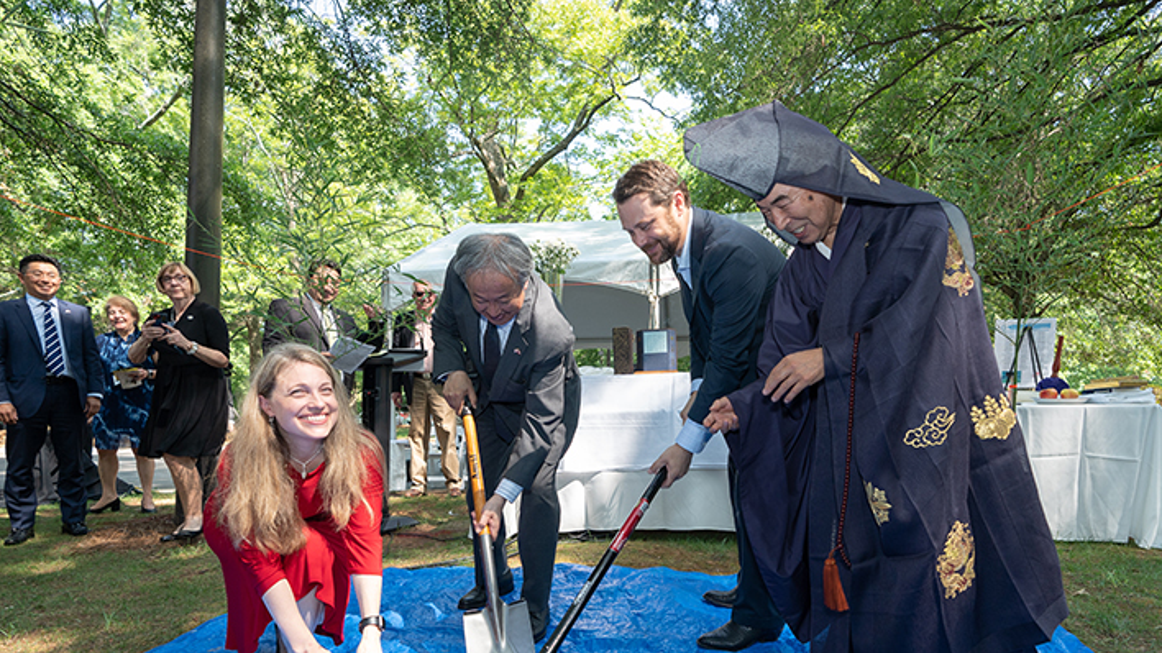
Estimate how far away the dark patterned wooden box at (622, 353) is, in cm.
508.2
